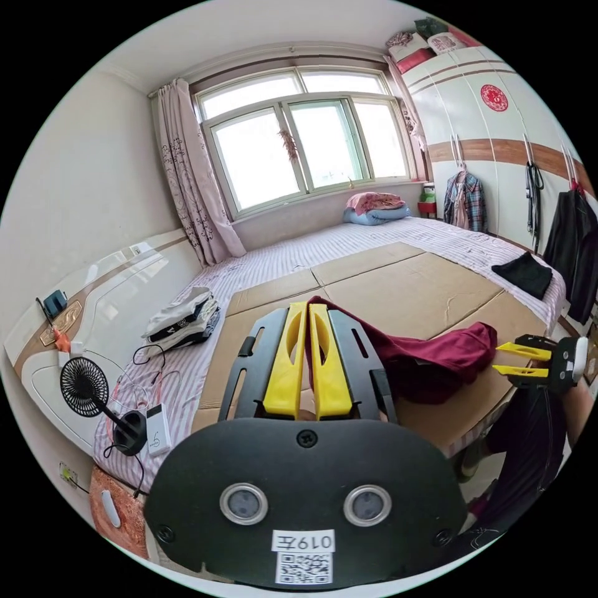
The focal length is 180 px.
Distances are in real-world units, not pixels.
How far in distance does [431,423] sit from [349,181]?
3.257 metres

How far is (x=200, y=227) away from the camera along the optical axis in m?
2.048

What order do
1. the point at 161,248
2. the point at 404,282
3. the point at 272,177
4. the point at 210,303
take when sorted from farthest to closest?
the point at 272,177
the point at 161,248
the point at 210,303
the point at 404,282

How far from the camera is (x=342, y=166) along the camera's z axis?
2.408 metres

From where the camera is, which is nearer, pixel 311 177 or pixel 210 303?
pixel 210 303

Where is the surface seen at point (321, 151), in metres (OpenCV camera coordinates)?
(0.351, -2.477, 2.228)

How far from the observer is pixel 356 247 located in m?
1.491

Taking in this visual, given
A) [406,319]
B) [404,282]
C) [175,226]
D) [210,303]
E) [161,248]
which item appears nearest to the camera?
[406,319]

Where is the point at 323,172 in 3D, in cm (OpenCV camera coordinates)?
(38.5, -215.1, 242.0)

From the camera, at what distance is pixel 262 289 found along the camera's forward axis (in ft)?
4.053

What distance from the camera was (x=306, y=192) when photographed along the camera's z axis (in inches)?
99.39

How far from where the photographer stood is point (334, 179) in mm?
2499

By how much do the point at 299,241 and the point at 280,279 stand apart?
1.159 meters

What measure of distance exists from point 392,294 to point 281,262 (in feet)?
3.749

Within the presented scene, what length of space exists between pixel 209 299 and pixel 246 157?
2.503 meters

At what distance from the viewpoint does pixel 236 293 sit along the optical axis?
1293 millimetres

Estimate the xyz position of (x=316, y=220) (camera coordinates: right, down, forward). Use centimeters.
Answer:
(24.9, -124.5, 247.6)

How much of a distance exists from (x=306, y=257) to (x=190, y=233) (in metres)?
1.708

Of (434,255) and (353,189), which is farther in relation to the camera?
(353,189)

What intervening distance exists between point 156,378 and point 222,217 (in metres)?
2.114

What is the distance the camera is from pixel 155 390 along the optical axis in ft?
2.026

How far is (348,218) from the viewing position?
2387 millimetres

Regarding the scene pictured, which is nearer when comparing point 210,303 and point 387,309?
point 387,309
